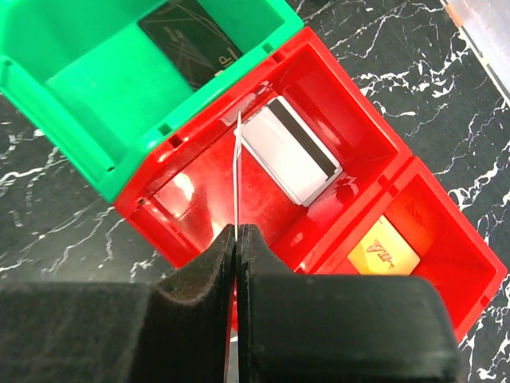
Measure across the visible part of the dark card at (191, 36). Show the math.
Real size ~ 5.4 cm
Edge pixels: (167, 57), (213, 19)
Size in the image = sqrt((213 - 167)**2 + (57 - 19)**2) = 60 px
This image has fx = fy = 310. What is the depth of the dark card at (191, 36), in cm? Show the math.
Depth = focal length * real size / size in the image = 310 * 5.4 / 60 = 27.9 cm
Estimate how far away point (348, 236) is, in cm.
20.5
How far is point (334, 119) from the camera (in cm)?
25.4
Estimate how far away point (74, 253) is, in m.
0.24
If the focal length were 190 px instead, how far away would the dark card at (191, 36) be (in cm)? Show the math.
Depth = focal length * real size / size in the image = 190 * 5.4 / 60 = 17.1 cm
